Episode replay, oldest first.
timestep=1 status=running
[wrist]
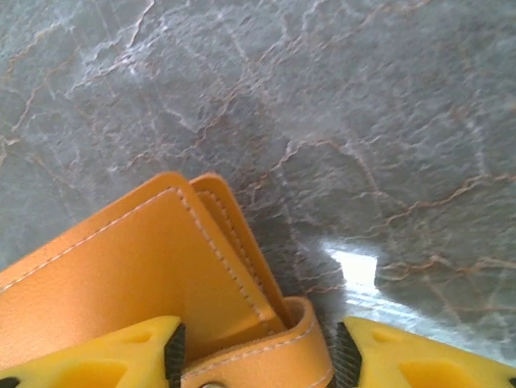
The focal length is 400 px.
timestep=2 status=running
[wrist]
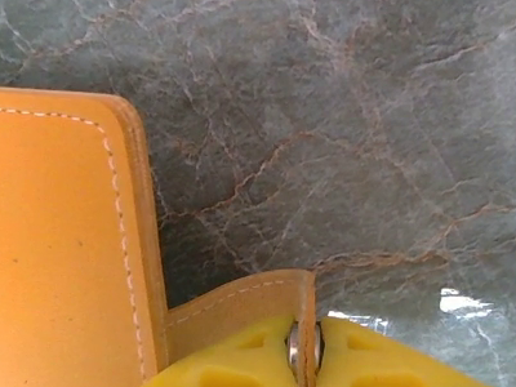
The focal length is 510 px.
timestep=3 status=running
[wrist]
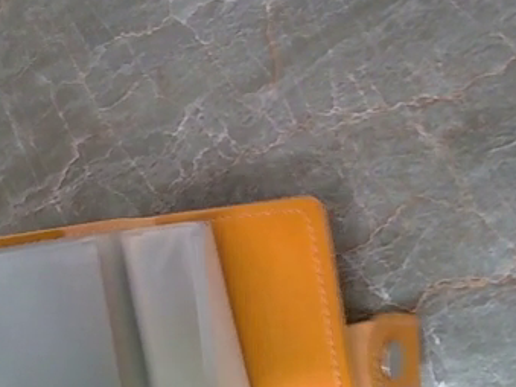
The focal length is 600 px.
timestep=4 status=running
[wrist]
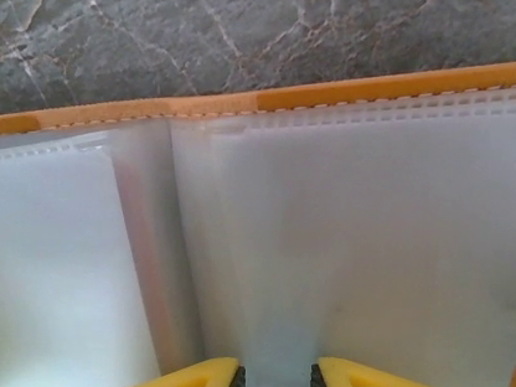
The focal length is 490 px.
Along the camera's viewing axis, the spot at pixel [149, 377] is 9.0 cm out.
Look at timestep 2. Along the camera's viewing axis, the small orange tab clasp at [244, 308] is 10.1 cm out.
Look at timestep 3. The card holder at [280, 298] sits 18.4 cm from the camera.
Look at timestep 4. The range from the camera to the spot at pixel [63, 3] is 8.8 cm.
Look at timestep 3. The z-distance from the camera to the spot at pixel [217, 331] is 18.6 cm.
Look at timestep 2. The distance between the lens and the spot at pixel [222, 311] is 10.2 cm.
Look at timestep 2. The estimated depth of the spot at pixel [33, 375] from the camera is 9.9 cm.
